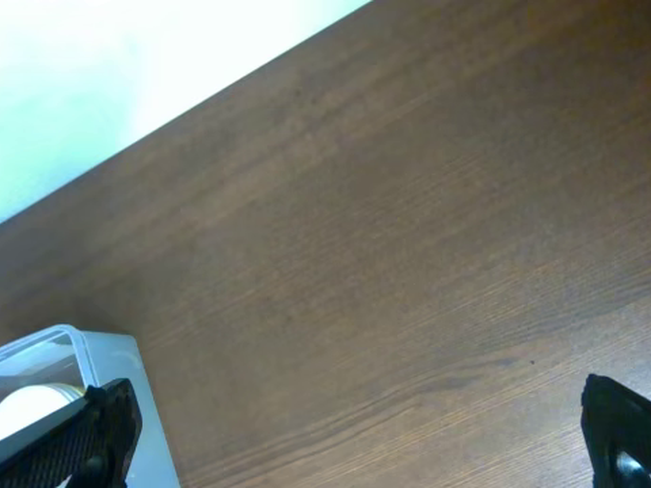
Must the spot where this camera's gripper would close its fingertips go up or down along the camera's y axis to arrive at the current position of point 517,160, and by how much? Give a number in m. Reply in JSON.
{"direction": "up", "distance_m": 0.119}

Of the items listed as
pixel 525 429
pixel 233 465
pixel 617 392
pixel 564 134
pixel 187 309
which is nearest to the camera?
pixel 617 392

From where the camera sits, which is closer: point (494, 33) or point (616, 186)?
point (616, 186)

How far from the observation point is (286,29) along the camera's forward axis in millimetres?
501

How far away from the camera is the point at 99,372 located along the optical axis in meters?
0.42

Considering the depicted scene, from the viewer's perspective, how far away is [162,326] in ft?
1.65

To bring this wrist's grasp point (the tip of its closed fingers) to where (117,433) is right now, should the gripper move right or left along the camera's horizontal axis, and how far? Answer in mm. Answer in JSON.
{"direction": "left", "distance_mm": 47}

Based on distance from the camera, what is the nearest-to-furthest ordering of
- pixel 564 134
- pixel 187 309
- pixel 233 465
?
pixel 564 134
pixel 233 465
pixel 187 309

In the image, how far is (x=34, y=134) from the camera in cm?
49.5

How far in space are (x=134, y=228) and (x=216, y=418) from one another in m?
0.24

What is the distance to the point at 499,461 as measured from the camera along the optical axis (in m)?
0.39

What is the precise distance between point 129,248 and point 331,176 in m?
0.26

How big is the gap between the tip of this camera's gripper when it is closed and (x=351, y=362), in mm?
355

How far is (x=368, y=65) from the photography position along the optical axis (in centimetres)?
49.5

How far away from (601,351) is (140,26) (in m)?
0.53

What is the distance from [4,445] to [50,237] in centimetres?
57.8

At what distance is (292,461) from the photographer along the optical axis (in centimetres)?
43.6

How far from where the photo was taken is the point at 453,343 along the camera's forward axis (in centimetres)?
41.6

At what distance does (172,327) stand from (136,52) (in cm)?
29.2

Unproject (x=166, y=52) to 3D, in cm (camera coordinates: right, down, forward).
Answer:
(-16.6, -20.1, 46.8)

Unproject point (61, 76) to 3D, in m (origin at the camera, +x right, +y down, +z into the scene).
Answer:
(-0.261, -0.166, 0.447)

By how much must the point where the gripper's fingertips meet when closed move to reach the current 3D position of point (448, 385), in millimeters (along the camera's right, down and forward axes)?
(111, 100, 316)

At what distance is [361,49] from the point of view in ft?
1.65

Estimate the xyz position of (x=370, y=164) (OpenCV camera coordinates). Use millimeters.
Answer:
(50, -85, 472)

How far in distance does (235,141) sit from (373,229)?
0.651 feet

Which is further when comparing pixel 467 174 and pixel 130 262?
pixel 130 262

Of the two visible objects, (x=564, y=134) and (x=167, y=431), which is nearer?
(x=564, y=134)
